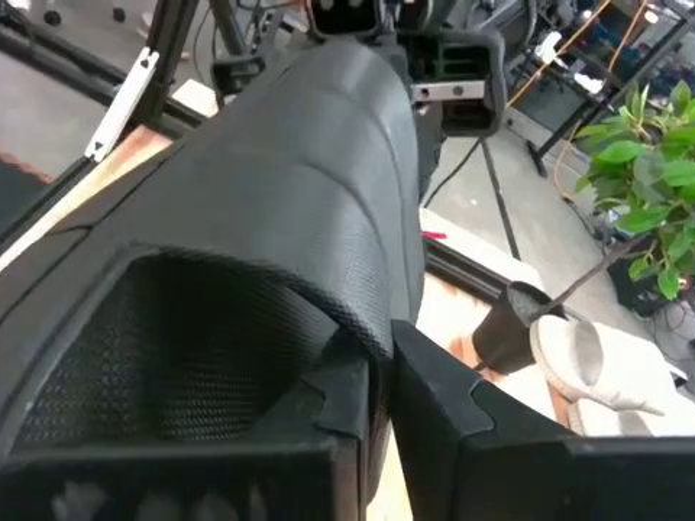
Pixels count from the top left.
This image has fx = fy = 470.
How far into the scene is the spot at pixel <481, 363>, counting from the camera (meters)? approximately 0.68 m
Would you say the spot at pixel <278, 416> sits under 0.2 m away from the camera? yes
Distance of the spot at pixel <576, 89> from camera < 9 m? yes
